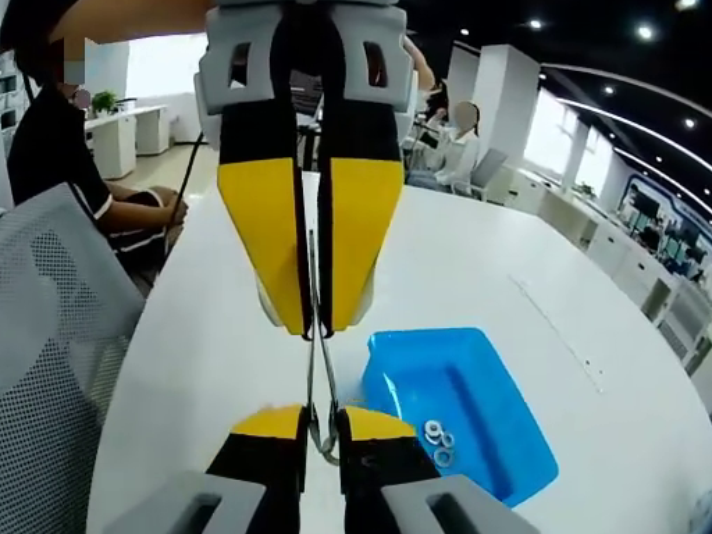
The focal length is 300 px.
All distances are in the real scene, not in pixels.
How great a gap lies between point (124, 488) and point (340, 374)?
0.693 feet

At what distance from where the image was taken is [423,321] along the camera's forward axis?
13.63 inches

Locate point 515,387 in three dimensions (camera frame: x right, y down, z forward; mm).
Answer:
(140, 101, 212)

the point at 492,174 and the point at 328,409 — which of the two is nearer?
the point at 328,409

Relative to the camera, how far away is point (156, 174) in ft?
8.42

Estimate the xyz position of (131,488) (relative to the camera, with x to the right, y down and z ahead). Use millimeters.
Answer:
(-149, 154, 111)

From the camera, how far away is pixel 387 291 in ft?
1.25

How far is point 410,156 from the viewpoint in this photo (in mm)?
2340

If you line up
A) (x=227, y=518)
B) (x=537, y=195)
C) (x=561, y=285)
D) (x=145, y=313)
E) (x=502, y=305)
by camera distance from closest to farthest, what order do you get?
(x=227, y=518)
(x=145, y=313)
(x=502, y=305)
(x=561, y=285)
(x=537, y=195)

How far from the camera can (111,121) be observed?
2010mm

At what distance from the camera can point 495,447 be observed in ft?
0.68

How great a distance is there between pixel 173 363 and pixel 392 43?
276mm

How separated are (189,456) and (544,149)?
229.13 inches

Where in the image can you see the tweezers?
(317,353)

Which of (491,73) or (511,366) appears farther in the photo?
(491,73)

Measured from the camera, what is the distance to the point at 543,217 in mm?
2648

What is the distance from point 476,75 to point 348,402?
5.34 m

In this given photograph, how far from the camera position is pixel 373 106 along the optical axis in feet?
0.27
